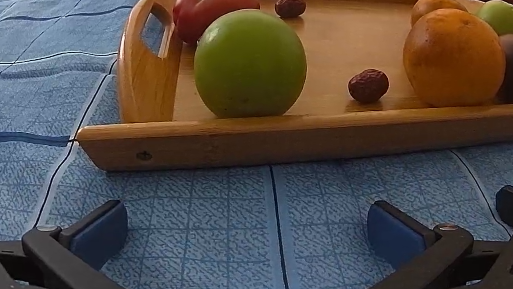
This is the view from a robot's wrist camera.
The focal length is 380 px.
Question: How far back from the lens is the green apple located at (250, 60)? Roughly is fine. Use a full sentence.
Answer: The green apple located at (250, 60) is at a depth of 17cm.

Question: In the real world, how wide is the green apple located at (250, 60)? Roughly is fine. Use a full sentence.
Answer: The green apple located at (250, 60) measures 6cm across.

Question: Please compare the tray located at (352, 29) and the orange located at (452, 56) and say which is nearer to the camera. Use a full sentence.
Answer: Between the tray located at (352, 29) and the orange located at (452, 56), the one more in the foreground is the orange.

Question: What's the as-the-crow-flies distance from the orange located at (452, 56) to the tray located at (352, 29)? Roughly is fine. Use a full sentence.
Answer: The real-world distance between the orange located at (452, 56) and the tray located at (352, 29) is approximately 14cm.

